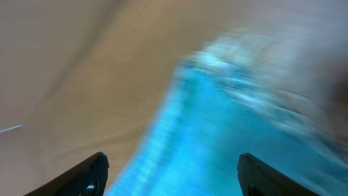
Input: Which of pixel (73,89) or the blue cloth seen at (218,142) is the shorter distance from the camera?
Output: blue cloth seen at (218,142)
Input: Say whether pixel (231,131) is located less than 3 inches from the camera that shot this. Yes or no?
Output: no
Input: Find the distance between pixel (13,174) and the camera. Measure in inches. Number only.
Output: 30.3
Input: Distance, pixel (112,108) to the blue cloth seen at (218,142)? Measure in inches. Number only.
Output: 6.4
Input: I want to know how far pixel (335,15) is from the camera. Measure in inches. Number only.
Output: 3.9
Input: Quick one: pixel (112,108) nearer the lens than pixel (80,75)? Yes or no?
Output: yes
